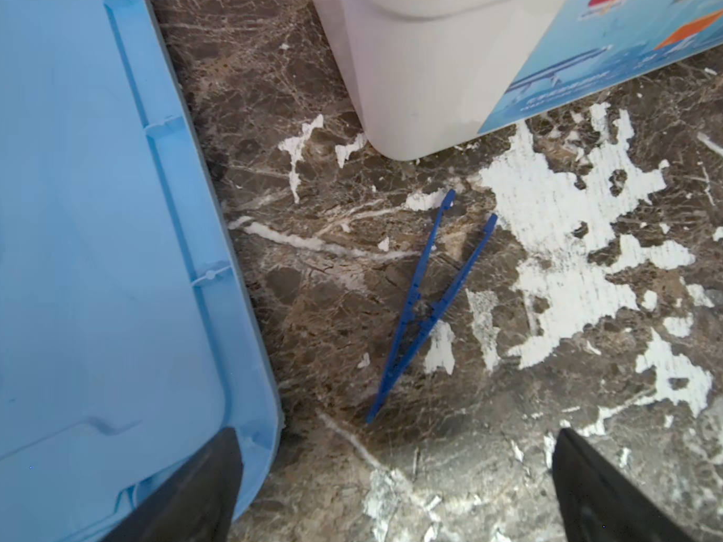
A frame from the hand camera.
- In top-left-origin pixel coordinates, would checking whether the y of the blue lid at (69,259) is below the y of the blue tweezers at (397,362) numerically return true?
= yes
- Is it wrong to say the blue tweezers at (397,362) isn't to the left of the blue lid at (69,259)?
= no
- To approach the blue lid at (69,259), should a gripper at the image's centre head left or right in the picture?
= left
